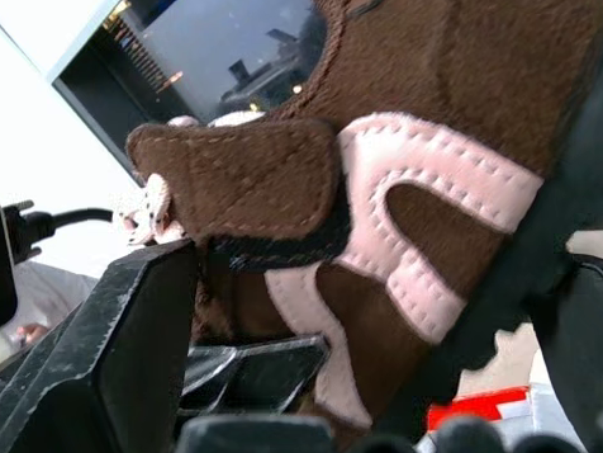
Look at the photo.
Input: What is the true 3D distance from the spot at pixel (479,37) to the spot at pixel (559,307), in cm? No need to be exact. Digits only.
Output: 5
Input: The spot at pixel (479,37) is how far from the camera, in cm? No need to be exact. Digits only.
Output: 9
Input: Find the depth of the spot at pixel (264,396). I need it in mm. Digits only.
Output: 106
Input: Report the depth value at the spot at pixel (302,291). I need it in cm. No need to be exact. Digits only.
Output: 10
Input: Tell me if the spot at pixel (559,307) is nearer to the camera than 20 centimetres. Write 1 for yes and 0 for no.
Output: 1
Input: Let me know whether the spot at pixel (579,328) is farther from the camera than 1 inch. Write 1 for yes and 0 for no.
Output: 1
